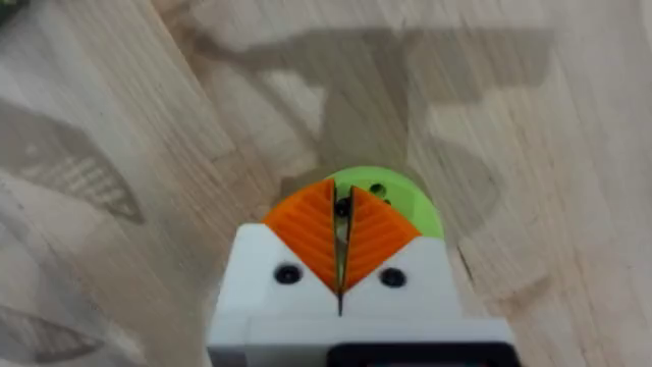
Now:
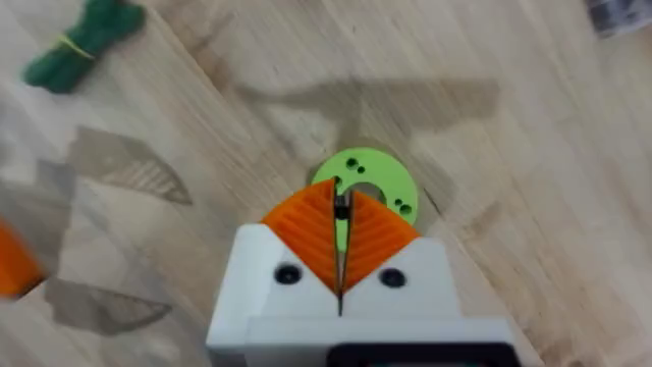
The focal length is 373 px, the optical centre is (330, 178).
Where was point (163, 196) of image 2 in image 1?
[104, 206]
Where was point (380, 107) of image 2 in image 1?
[420, 132]
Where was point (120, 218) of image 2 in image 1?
[44, 227]
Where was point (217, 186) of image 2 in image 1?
[180, 204]
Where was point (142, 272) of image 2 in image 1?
[69, 298]
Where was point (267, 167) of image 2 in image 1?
[252, 190]
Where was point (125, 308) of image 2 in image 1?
[45, 337]
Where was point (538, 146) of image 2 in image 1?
[619, 215]
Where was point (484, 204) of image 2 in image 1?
[530, 277]
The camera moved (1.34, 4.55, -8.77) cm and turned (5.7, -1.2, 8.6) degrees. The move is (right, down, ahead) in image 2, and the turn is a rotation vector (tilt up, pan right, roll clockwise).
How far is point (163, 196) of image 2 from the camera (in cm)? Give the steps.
Same point in image 1: (104, 206)
Lens distortion: small
Without the rotation = (104, 206) rotated by (-5.7, 1.2, -8.6) degrees = (120, 276)
Disparity in y = 276 − 196 = 80 px
Pixels from centre = 276 − 178 = 98 px
Depth = (focal length × move down − pixels from centre × move ahead) ÷ disparity = (373 × 4.55 − 98 × (-8.77)) ÷ 80 = (1697.15 − (-859.46)) ÷ 80 = 2556.61 ÷ 80 = 32.0 cm
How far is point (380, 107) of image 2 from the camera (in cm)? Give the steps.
Same point in image 1: (420, 132)
Lens distortion: small
Without the rotation = (420, 132) rotated by (-5.7, 1.2, -8.6) degrees = (422, 156)
Disparity in y = 156 − 107 = 49 px
Pixels from centre = 156 − 178 = -22 px
Depth = (focal length × move down − pixels from centre × move ahead) ÷ disparity = (373 × 4.55 − (-22) × (-8.77)) ÷ 49 = (1697.15 − 192.94) ÷ 49 = 1504.21 ÷ 49 = 30.7 cm
